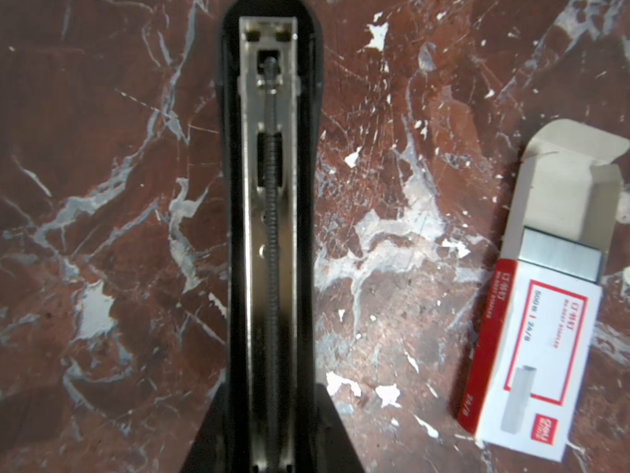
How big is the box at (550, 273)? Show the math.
Actual size ≈ 12.6 cm
Edges: (507, 447), (587, 126)
Size in the image = √((587 − 507)² + (447 − 126)²) = 331 px
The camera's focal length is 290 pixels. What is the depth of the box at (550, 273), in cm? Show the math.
Depth = focal length × actual size ÷ size in the image = 290 × 12.6 ÷ 331 = 11.0 cm
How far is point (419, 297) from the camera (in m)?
0.127
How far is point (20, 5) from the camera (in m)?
0.114
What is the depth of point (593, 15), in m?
0.133
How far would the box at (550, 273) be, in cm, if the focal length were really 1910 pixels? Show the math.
Depth = focal length × actual size ÷ size in the image = 1910 × 12.6 ÷ 331 = 72.7 cm
